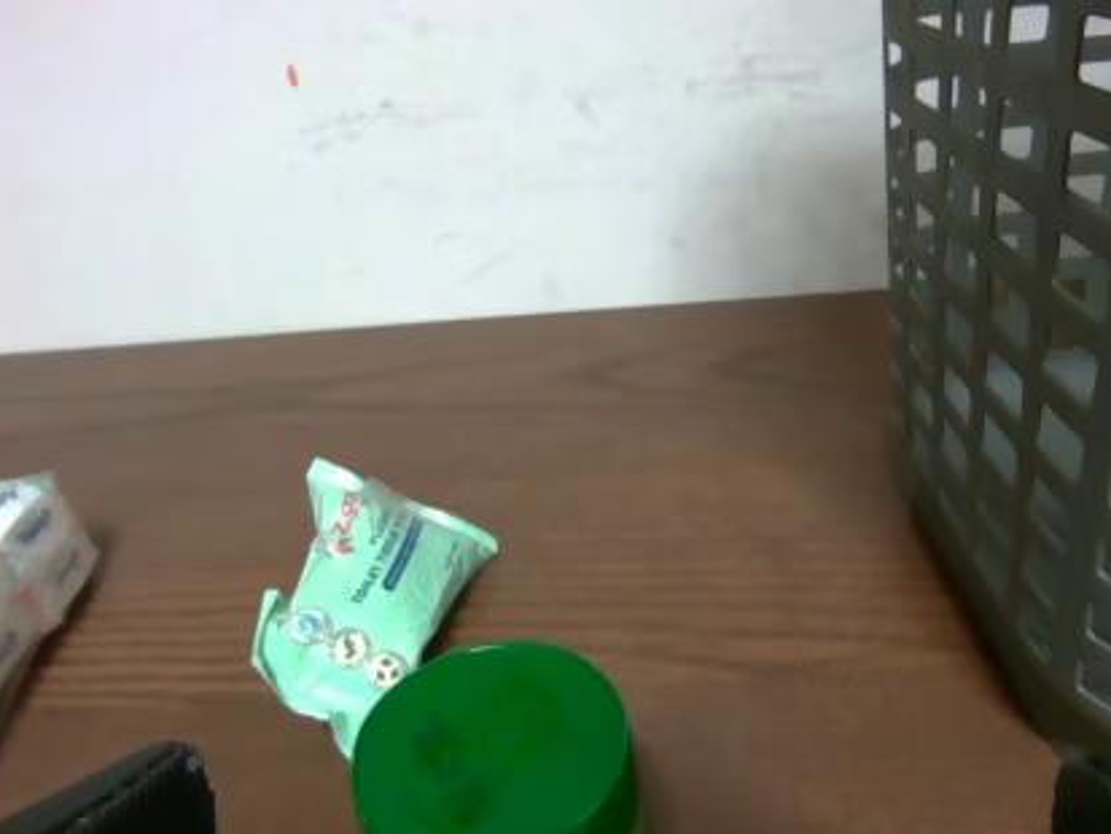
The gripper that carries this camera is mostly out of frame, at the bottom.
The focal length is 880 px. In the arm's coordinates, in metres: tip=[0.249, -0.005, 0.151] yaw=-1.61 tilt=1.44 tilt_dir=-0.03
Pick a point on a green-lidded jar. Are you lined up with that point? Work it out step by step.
Green-lidded jar: at (493, 757)
Where the gripper would land if lowered straight down: below the image
Error right in the image ≈ -0.036 m
Error up in the image ≈ 0.074 m
Image right, in the arm's axes = (cos(yaw), sin(yaw)) = (cos(-1.61), sin(-1.61)) = (-0.039, -0.999)
Image up, in the arm's axes = (-sin(yaw), cos(yaw)) = (0.999, -0.039)
Move = error right × image right + error up × image up = -0.036 × (-0.039, -0.999) + 0.074 × (0.999, -0.039) = (0.075, 0.033) m
New position = tip + move = (0.249, -0.005) + (0.075, 0.033) = (0.324, 0.028) m
Distance to move = √(0.075² + 0.033²) = 0.082 m
Lined up (within 0.02 m)? 0.082 ≥ 0.02, so no
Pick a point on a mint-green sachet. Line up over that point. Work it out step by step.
Mint-green sachet: at (396, 555)
Where the gripper would land if lowered straight down: below the image
Error right in the image ≈ -0.098 m
Error up in the image ≈ 0.206 m
Image right, in the arm's axes = (cos(yaw), sin(yaw)) = (cos(-1.61), sin(-1.61)) = (-0.039, -0.999)
Image up, in the arm's axes = (-sin(yaw), cos(yaw)) = (0.999, -0.039)
Move = error right × image right + error up × image up = -0.098 × (-0.039, -0.999) + 0.206 × (0.999, -0.039) = (0.210, 0.090) m
New position = tip + move = (0.249, -0.005) + (0.210, 0.090) = (0.459, 0.085) m
Distance to move = √(0.210² + 0.090²) = 0.228 m
Lined up before moving (within 0.02 m)? 0.228 ≥ 0.02, so no
